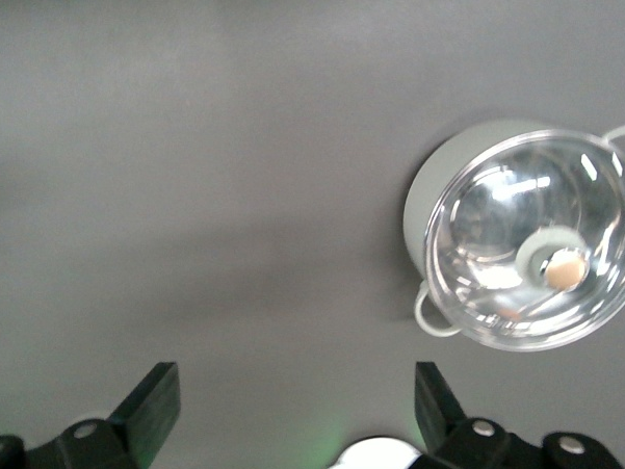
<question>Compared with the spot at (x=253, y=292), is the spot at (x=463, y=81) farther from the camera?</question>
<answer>nope</answer>
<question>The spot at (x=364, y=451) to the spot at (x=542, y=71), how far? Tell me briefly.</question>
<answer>approx 63 cm</answer>
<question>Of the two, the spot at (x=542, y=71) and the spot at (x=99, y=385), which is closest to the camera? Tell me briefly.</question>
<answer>It looks like the spot at (x=542, y=71) is nearer.</answer>
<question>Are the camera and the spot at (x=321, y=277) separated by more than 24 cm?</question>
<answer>yep</answer>
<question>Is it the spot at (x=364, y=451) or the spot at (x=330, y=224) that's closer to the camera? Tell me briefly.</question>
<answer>The spot at (x=330, y=224) is nearer the lens.</answer>
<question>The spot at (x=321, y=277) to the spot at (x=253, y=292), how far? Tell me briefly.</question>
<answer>Estimated: 11 cm.</answer>
